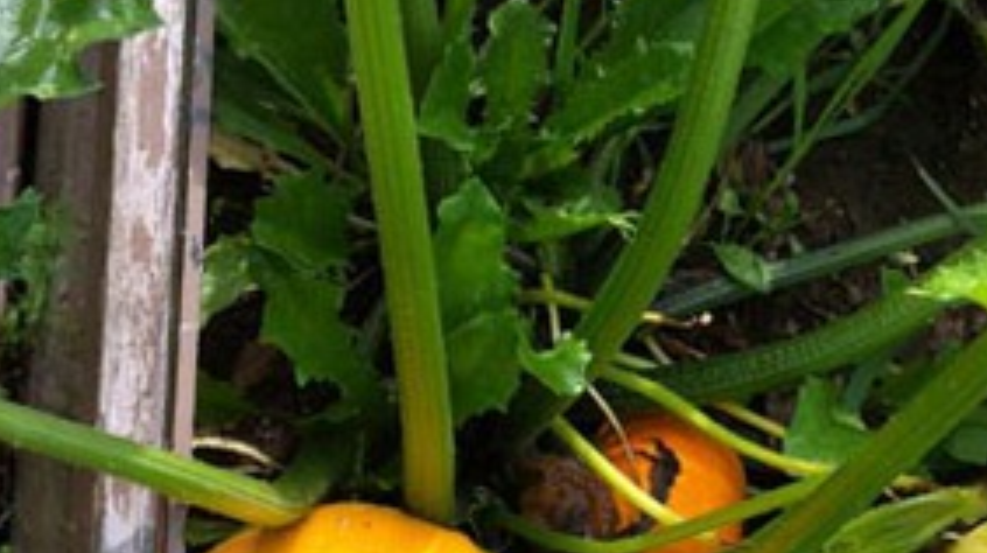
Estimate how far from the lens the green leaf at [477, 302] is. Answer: Roughly 110.3cm from the viewpoint.
